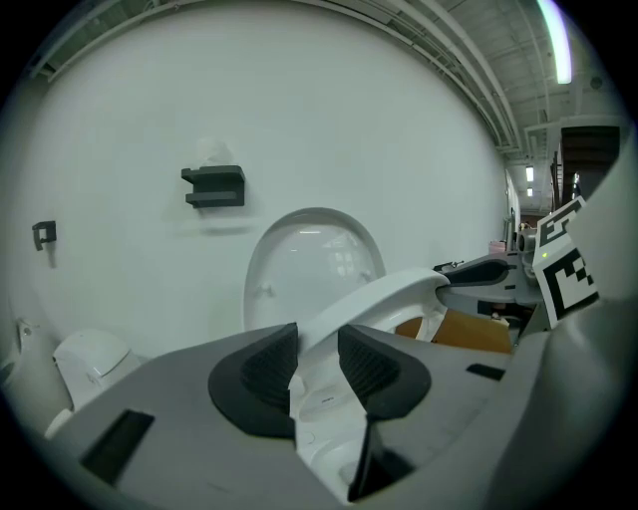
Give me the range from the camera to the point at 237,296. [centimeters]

Approximately 48 cm.

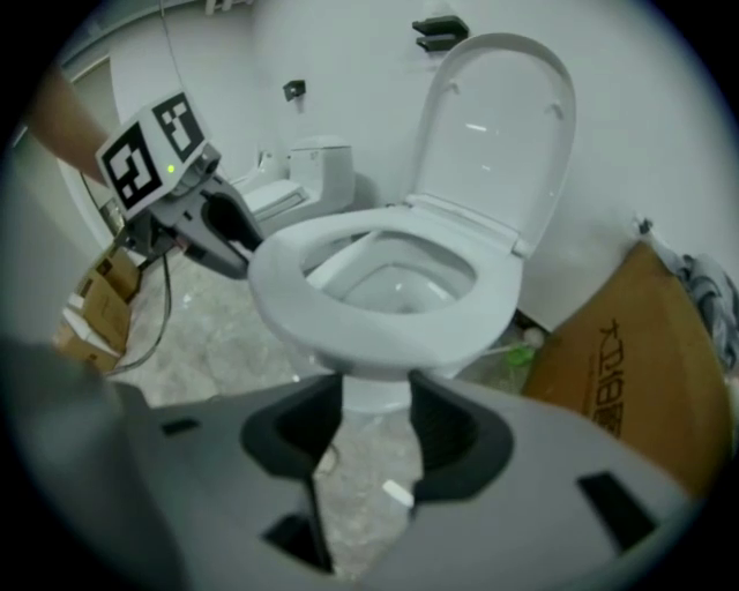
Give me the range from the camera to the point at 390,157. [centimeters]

Approximately 74 cm.

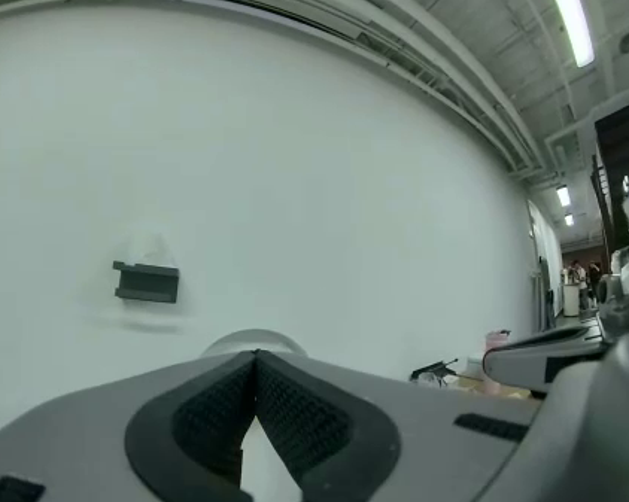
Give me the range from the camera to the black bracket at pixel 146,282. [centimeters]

Approximately 50 cm.

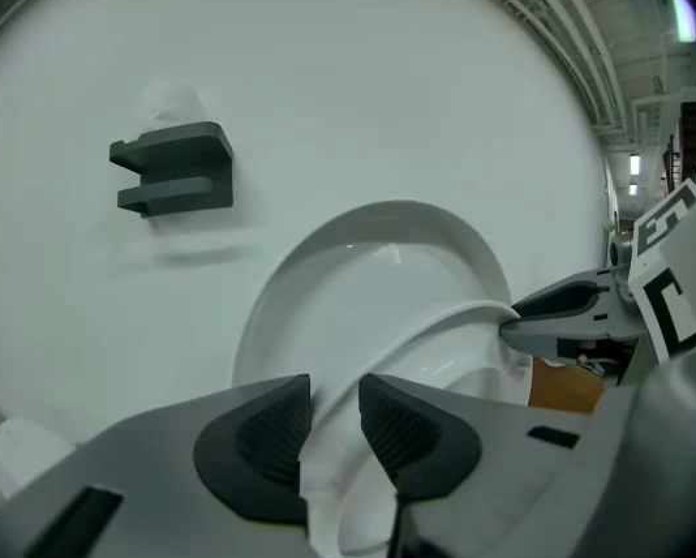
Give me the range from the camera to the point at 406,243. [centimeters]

Approximately 20 cm.

